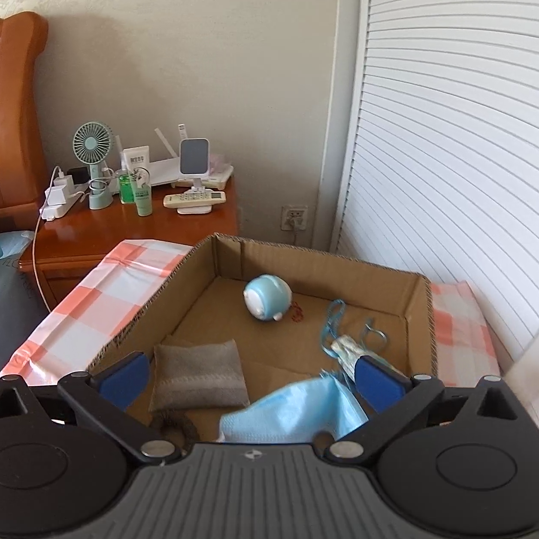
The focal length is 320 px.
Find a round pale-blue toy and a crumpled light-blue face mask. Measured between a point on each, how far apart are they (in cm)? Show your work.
Round pale-blue toy: at (266, 297), depth ≈ 31.4 cm
Crumpled light-blue face mask: at (294, 413), depth ≈ 21.1 cm
Gap in the image plane ≈ 7.9 cm
Depth gap = 31.4 − 21.1 = 10.3 cm
Distance = √(gap in the image plane² + depth gap²) = √(7.9² + 10.3²) = 13.0 cm
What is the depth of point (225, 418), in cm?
22.1
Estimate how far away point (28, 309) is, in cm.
58.3
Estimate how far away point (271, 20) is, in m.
0.62
